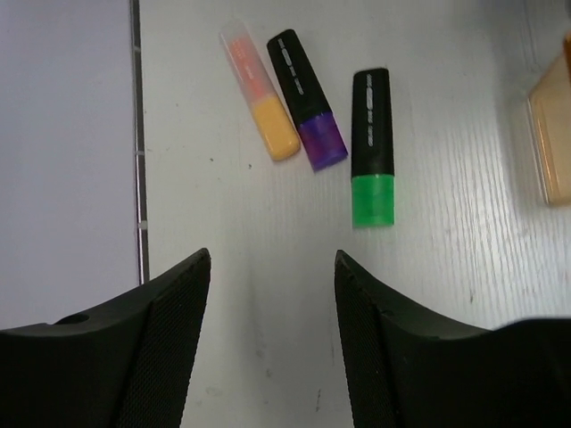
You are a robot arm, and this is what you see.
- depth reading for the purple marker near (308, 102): 0.24 metres.
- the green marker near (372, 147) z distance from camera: 0.22 metres.
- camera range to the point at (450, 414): 0.05 metres.
